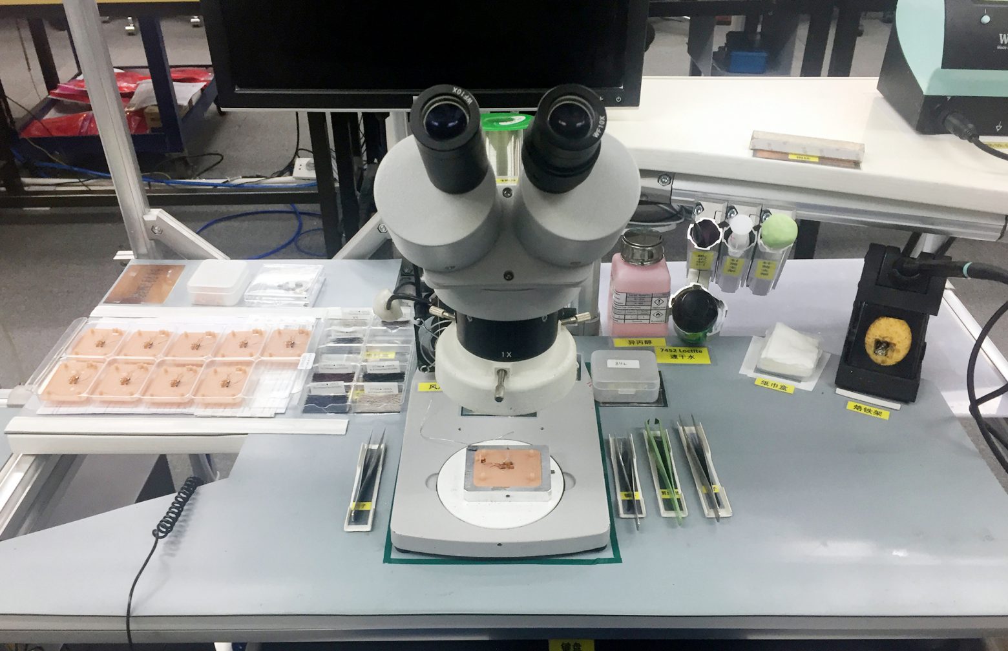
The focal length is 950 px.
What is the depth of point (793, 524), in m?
0.85
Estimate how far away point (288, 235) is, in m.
2.29
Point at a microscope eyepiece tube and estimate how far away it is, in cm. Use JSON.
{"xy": [563, 138], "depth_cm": 63.0}
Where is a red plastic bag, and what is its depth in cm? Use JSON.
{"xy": [79, 125], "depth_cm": 235.4}
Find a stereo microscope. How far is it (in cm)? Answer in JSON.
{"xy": [504, 327], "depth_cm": 76.3}
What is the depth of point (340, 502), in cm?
88.0
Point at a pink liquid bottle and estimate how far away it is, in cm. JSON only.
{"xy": [639, 286], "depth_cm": 102.6}
